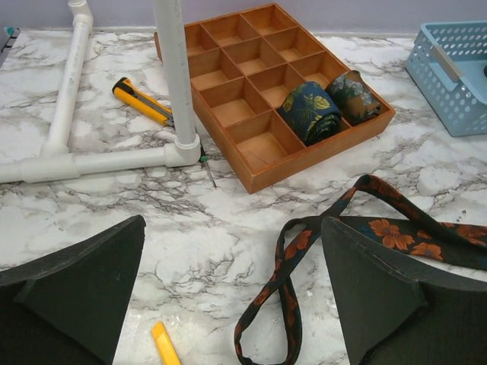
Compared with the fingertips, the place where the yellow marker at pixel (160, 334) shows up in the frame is lower.
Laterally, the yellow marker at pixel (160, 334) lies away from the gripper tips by 8.5 centimetres left.
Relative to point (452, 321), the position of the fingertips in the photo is higher.
